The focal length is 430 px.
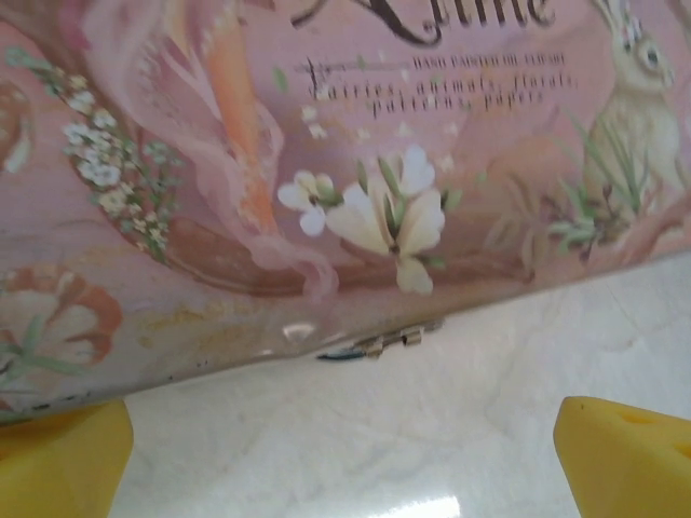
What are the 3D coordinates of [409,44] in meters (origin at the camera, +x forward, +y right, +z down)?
(0.093, 0.016, -0.048)

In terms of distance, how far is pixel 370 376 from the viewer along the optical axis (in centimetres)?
17.4

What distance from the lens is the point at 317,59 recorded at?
0.280 ft

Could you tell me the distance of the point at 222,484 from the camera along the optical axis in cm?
15.1

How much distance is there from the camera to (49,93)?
69 mm

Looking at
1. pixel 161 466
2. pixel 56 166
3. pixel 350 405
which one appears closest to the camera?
pixel 56 166

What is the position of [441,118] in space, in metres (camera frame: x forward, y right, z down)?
(0.095, 0.023, -0.032)

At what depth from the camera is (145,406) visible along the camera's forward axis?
14.7 cm

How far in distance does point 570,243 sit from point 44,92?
11.4 cm

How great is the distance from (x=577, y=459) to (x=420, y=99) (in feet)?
0.272

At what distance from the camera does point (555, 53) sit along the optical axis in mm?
110

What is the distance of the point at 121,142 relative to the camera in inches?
2.84

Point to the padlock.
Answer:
(343, 352)

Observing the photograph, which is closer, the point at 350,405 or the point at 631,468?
the point at 631,468

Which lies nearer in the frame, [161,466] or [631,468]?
[631,468]

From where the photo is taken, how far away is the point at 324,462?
0.163 meters

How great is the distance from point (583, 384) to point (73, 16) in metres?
0.237
